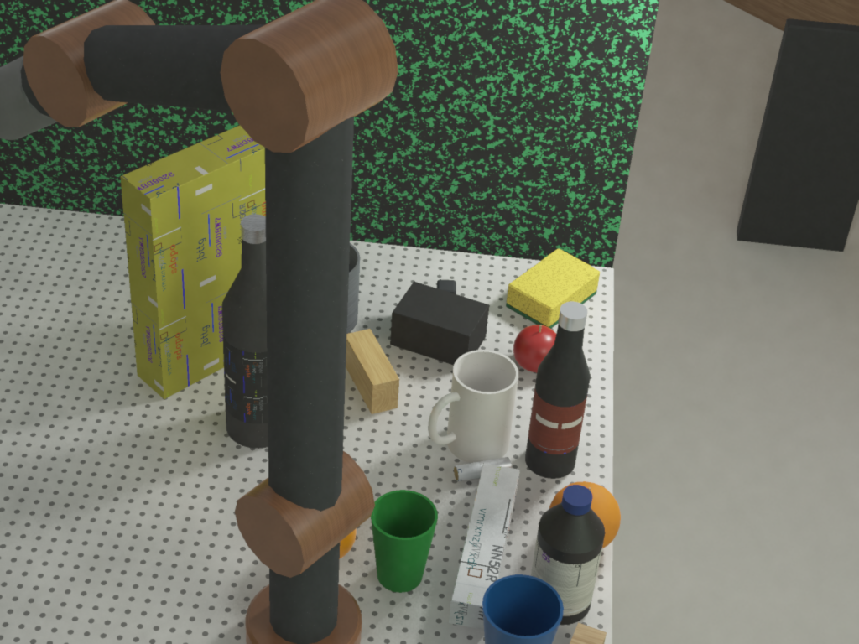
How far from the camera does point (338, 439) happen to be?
4.555ft

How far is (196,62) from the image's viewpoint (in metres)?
1.226

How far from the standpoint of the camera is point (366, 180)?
2.194 m

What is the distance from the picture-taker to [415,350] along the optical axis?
1.945 meters

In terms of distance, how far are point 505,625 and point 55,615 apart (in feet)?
1.532

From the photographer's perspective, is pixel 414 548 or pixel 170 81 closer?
pixel 170 81

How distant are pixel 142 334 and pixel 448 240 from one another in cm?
57.7

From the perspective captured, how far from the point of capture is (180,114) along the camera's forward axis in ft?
7.058

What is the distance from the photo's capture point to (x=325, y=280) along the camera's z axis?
49.22 inches

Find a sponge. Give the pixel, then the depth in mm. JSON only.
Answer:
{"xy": [552, 288], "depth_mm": 2004}

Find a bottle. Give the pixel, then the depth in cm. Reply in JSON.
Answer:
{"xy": [559, 398], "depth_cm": 171.3}

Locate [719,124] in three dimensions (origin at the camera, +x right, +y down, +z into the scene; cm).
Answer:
(72.4, -49.4, 385.3)

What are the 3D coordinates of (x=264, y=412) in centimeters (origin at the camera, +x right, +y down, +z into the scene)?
(-18.9, 10.4, 176.9)

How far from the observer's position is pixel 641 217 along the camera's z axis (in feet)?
11.585

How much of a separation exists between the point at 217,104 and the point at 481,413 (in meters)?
0.631

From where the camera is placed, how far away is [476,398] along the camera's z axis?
1740 millimetres

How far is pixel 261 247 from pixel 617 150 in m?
0.667

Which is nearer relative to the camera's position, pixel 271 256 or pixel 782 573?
pixel 271 256

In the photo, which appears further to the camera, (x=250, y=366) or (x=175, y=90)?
(x=250, y=366)
